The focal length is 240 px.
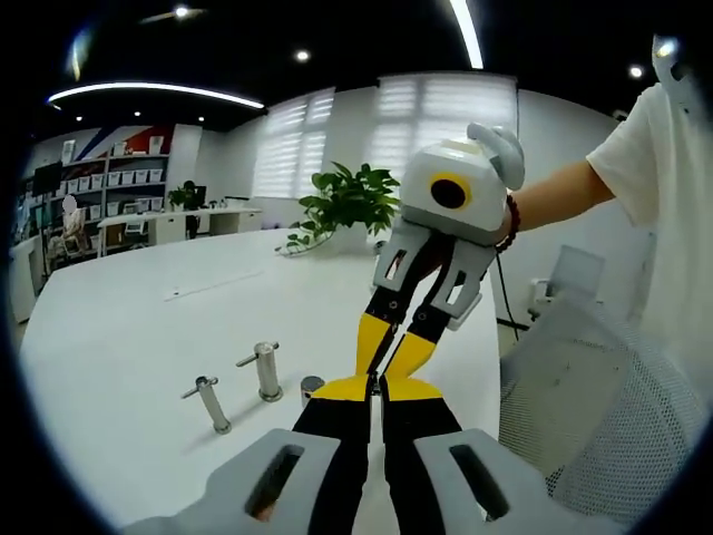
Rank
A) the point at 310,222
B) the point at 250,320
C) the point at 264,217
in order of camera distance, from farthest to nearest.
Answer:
1. the point at 264,217
2. the point at 310,222
3. the point at 250,320

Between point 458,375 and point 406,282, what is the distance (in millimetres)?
207

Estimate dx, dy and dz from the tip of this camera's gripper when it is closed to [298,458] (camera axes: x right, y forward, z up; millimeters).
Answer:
(-25, -64, 3)

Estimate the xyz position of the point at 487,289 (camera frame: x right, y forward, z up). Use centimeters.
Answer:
(37.7, 70.2, -5.7)

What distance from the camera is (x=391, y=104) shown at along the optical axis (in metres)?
2.42

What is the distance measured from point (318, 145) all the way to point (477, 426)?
142.60 inches

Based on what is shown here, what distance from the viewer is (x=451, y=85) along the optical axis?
2005 millimetres

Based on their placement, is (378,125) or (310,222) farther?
(378,125)

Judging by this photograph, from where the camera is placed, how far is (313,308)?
43.5 centimetres

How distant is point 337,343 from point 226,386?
0.17m

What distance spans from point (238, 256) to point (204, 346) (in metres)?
0.50

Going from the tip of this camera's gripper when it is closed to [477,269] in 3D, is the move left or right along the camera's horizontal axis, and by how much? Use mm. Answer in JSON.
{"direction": "right", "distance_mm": 72}

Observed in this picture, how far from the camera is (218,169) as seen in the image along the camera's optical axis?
4.42 meters

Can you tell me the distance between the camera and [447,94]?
206.4 centimetres

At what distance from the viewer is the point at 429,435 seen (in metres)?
0.06

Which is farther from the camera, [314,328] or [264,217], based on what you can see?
[264,217]

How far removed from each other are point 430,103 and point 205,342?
2.98 meters

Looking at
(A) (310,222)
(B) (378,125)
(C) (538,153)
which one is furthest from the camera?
(B) (378,125)

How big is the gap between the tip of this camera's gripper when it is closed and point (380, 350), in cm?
3.1

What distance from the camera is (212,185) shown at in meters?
4.38

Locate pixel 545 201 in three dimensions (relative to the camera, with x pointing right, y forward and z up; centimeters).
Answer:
(20.1, 20.9, 8.1)

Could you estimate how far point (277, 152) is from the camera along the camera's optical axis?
350.6 cm

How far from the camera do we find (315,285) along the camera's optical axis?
1.796 ft

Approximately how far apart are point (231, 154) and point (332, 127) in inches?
119.04

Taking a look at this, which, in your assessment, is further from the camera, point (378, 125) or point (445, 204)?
point (378, 125)

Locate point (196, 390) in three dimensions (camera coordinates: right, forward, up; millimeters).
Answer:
(-138, 130, -94)

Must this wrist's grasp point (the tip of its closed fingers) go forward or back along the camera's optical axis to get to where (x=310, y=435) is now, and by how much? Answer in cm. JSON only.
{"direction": "back", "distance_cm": 5.7}
